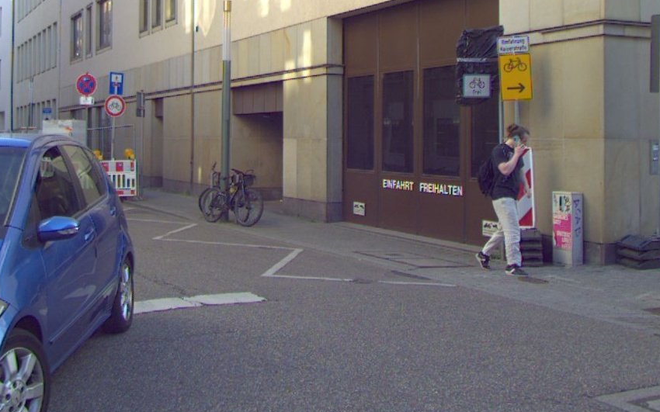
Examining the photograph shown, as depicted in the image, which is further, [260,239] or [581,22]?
[260,239]

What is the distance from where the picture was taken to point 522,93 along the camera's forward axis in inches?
427

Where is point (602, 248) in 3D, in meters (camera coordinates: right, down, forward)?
(3.39, 0.48, 10.40)

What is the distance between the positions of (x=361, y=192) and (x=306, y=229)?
2252 mm

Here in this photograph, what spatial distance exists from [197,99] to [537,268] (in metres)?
13.9

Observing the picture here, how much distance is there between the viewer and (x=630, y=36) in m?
10.4

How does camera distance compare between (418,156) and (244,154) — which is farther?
(244,154)

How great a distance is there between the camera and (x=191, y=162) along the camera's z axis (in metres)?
22.2

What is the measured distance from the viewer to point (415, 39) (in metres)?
13.9

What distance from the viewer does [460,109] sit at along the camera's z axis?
42.9 ft

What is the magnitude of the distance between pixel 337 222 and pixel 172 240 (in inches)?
170

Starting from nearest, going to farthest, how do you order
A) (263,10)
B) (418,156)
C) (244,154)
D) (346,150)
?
(418,156), (346,150), (263,10), (244,154)

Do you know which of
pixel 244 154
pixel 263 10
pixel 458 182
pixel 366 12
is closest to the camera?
pixel 458 182

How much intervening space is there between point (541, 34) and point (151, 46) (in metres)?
16.9

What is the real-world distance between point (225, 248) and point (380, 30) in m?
6.05

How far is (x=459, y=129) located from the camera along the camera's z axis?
13145mm

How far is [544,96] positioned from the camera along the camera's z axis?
10956 mm

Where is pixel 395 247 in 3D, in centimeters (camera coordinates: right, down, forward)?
(91, 57, 1138)

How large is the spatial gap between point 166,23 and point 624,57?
16.4m

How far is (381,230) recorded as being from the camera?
13810 millimetres

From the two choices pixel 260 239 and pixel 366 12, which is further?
pixel 366 12

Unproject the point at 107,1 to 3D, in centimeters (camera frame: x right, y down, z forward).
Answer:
(-887, -783, 2908)

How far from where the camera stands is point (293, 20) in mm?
16651
